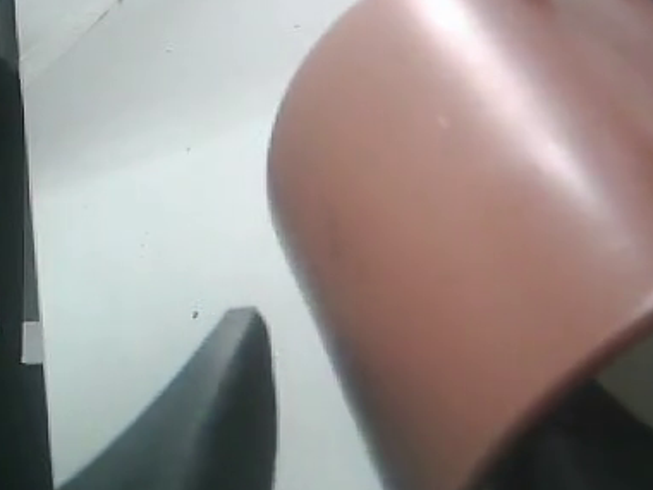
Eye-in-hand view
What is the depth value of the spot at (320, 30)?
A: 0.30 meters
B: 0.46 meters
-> B
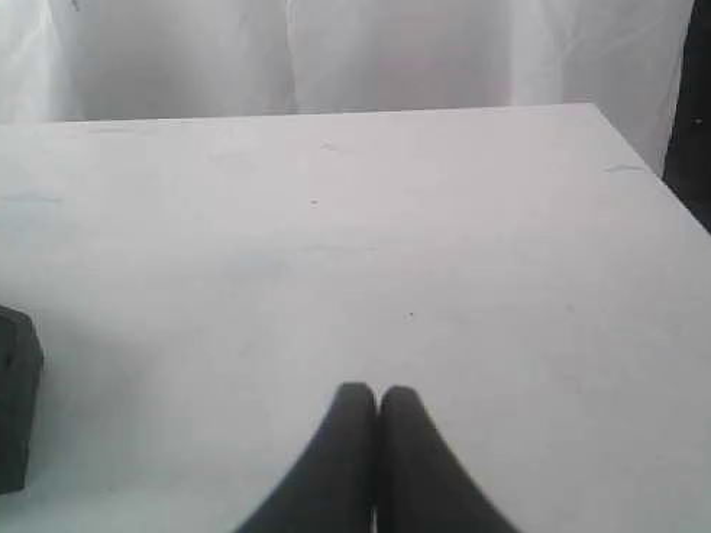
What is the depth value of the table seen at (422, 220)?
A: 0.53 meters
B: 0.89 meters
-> A
